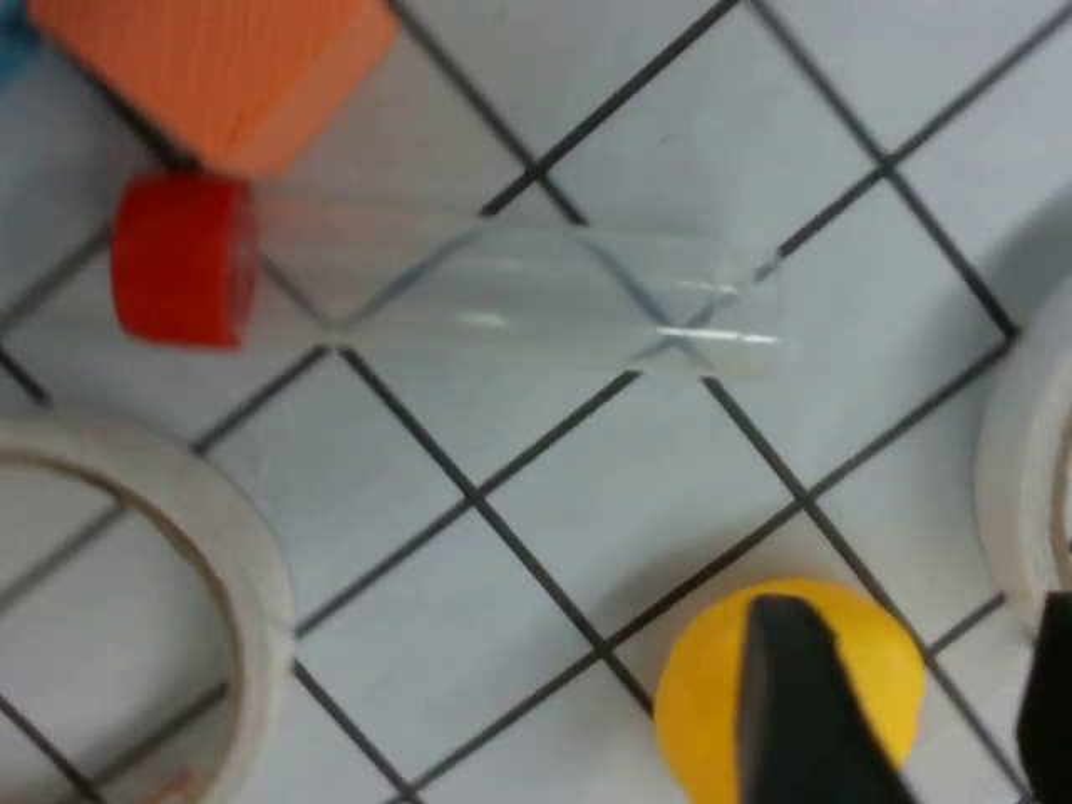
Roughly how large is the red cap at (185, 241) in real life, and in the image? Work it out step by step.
Physical span ≈ 2.8 cm
Edges: (177, 346), (191, 172)
Span in pixels = sqrt((191 - 177)^2 + (346 - 172)^2) = 175 px
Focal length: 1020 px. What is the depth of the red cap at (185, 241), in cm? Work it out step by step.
Depth = focal length * physical span / span in pixels = 1020 * 2.8 / 175 = 16.3 cm
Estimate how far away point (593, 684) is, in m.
0.201
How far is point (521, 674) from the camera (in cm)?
20.0
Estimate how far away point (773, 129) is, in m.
0.189
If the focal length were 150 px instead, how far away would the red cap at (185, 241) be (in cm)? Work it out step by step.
Depth = focal length * physical span / span in pixels = 150 * 2.8 / 175 = 2.4 cm
